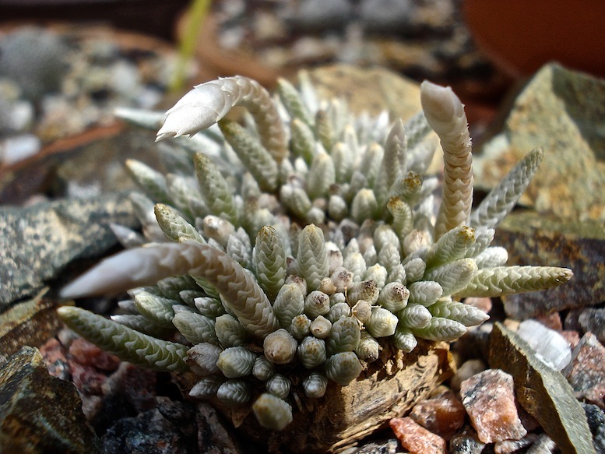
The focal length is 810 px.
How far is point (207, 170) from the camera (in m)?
0.11
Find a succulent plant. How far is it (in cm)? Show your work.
Position in the image: (300, 244)
Opposite edges: (62, 295), (525, 186)
Size in the image = √((525 − 62)² + (295 − 186)²) = 476 px
Physical size ≈ 6.2 cm
Distance from the camera = focal length × physical size / size in the image = 810 × 6.2 / 476 = 10.6 cm
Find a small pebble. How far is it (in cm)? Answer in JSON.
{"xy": [492, 406], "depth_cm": 10.6}
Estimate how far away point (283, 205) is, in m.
0.12
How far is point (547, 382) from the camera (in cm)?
10.5
